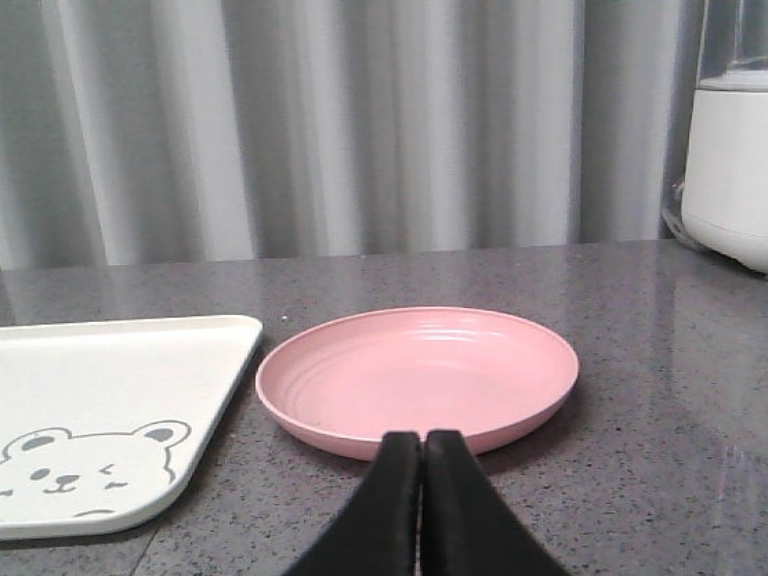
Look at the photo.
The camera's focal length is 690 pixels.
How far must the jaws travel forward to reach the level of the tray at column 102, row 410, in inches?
Around 10.9in.
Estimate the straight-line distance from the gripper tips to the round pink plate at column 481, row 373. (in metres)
Around 0.331m.
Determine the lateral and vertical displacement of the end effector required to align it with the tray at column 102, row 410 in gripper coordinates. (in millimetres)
195mm to the left / 140mm down.
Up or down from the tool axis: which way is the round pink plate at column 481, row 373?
Down.
